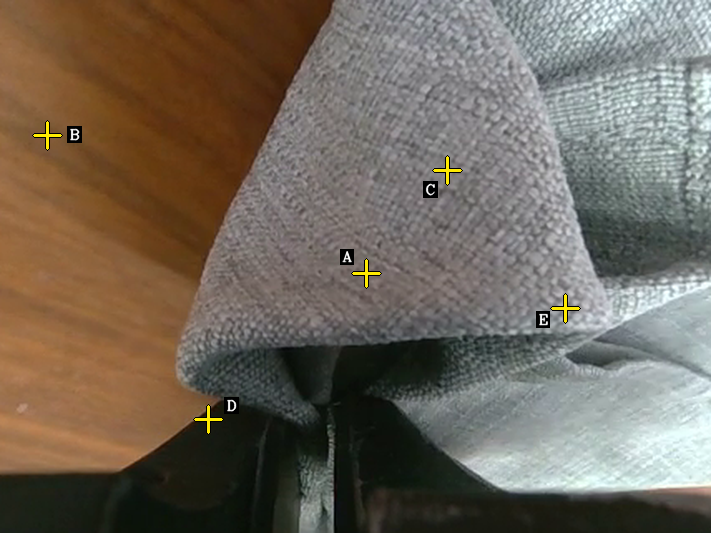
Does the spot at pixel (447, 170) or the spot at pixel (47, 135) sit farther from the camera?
Comparing the spot at pixel (447, 170) with the spot at pixel (47, 135), the object at greater depth is the spot at pixel (47, 135).
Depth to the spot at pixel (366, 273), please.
The range from the camera to the spot at pixel (366, 273) is 79mm.
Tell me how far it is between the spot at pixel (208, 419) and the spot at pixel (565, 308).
The spot at pixel (208, 419) and the spot at pixel (565, 308) are 52mm apart.
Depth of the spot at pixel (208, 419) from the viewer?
The spot at pixel (208, 419) sits 94mm from the camera.
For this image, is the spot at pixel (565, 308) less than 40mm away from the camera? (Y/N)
N.
